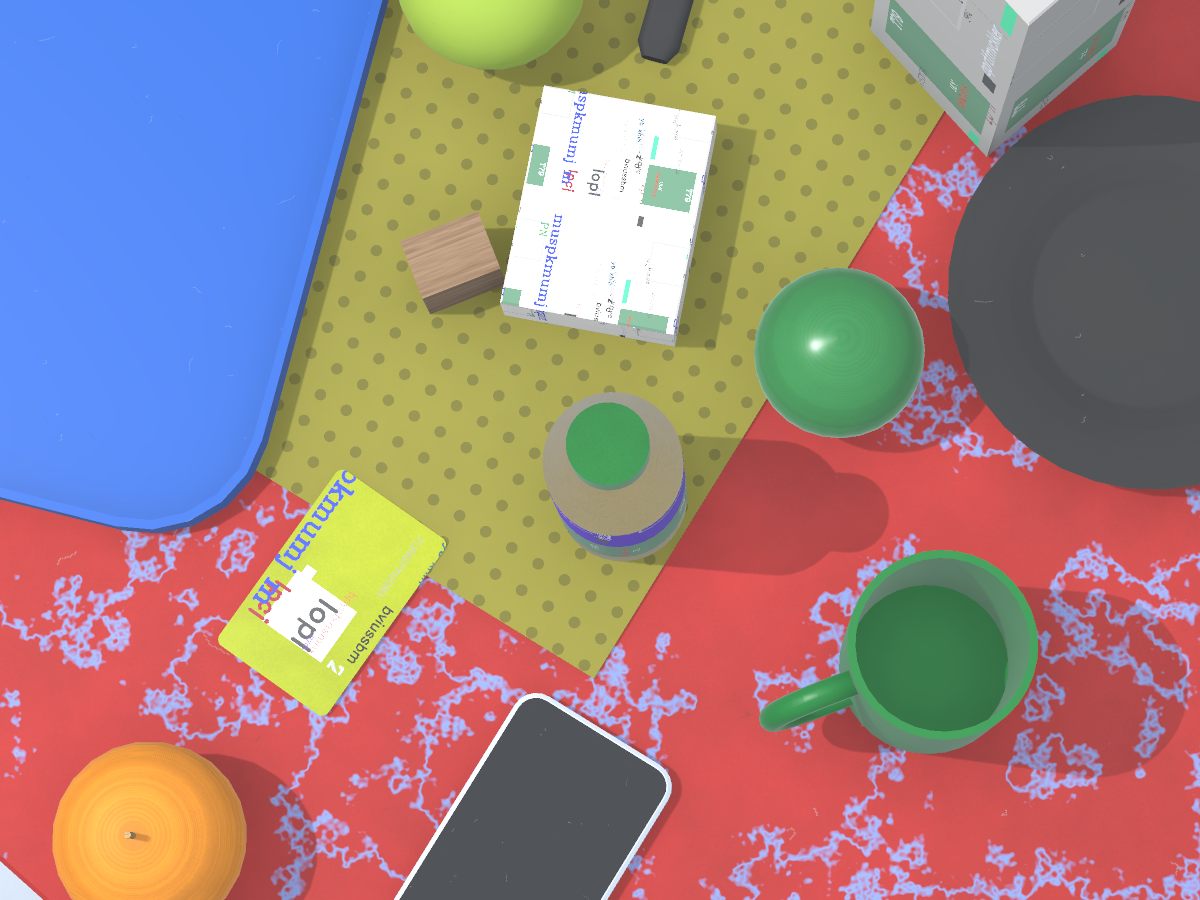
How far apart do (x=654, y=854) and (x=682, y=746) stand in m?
0.04

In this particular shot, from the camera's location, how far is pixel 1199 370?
1.25m

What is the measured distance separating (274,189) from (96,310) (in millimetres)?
87

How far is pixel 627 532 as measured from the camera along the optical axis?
116.4 centimetres

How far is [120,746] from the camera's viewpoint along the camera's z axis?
1212mm

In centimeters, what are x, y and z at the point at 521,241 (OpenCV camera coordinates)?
(-3.1, -8.3, 124.5)

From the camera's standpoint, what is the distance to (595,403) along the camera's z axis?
1151 mm

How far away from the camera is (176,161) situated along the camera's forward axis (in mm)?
1282

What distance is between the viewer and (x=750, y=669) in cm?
124.5

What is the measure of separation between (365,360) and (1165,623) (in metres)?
0.34

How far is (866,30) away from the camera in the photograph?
1280mm

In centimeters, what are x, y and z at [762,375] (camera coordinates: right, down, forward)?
(6.3, -2.9, 121.7)

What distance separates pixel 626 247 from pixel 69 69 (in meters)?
0.24

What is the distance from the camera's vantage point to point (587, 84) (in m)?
1.28

